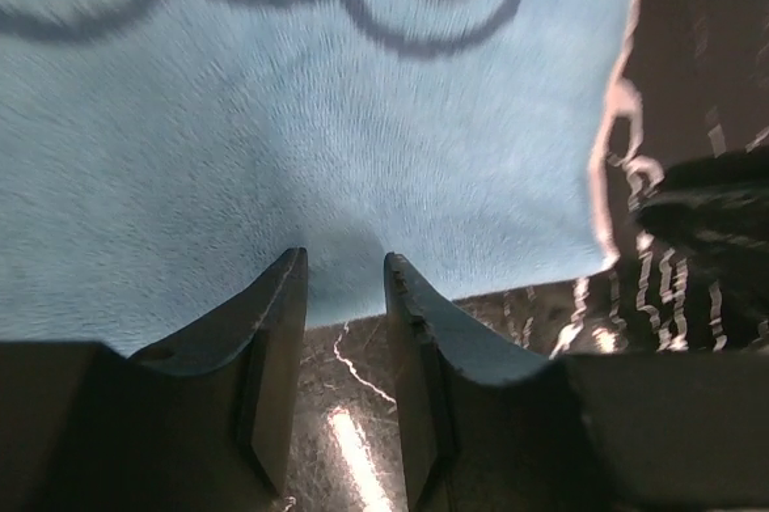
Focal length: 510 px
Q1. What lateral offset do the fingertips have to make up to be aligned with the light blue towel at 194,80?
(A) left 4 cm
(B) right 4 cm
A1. A

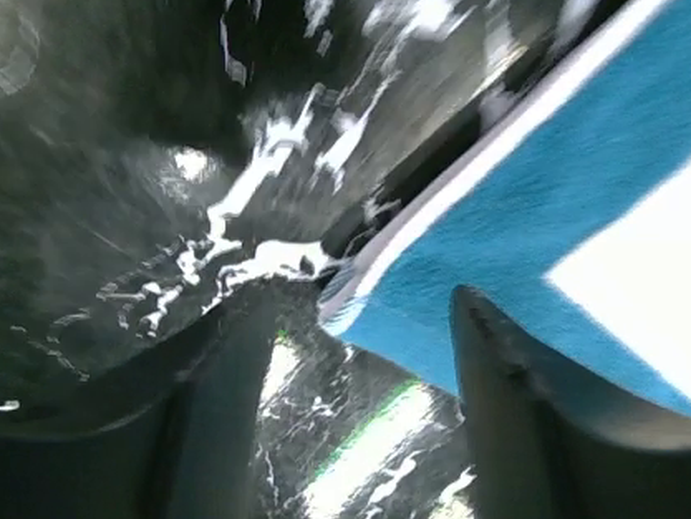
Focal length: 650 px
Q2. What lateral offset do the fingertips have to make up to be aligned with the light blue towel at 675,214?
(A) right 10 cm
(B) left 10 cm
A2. A

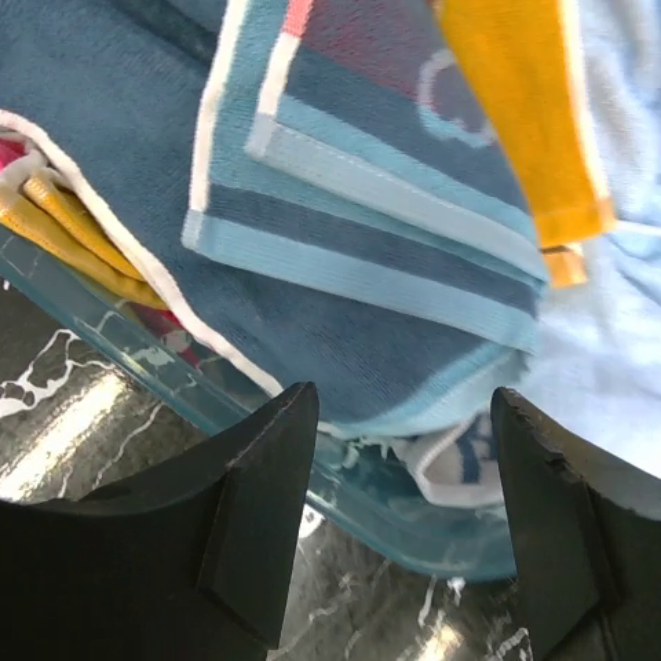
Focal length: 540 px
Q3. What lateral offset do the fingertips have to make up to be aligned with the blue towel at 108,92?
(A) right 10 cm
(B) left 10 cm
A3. B

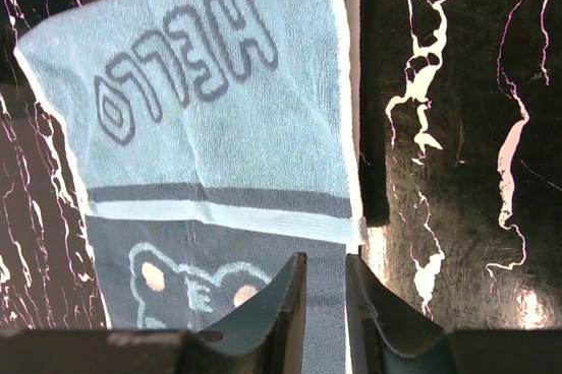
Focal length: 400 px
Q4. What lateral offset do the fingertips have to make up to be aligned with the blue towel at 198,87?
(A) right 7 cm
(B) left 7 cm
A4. B

